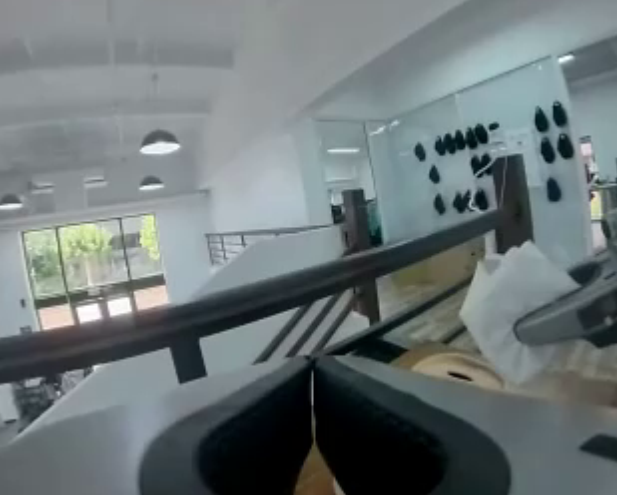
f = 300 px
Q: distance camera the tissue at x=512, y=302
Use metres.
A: Looks like 0.22 meters.
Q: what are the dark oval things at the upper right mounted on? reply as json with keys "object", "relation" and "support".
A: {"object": "dark oval things", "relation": "on", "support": "glass wall"}
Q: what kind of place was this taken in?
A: upper level of a bright, modern building
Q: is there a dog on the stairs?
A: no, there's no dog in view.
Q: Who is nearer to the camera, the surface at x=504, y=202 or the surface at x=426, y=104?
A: The surface at x=504, y=202 is closer.
